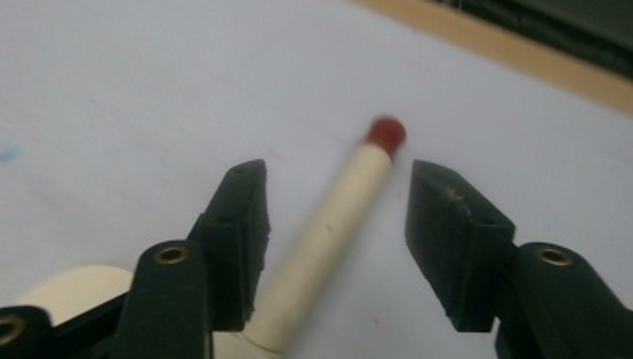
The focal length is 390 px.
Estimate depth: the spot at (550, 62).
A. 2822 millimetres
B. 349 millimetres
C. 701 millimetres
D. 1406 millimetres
B.
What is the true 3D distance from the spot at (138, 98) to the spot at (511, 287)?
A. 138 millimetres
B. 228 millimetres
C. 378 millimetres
B.
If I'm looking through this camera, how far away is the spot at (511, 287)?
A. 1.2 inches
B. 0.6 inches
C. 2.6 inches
C.
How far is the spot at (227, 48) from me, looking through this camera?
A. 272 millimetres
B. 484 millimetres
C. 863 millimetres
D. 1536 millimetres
A.
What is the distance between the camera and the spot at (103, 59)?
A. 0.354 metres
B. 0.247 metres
B.
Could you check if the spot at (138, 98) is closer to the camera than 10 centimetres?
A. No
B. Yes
A.
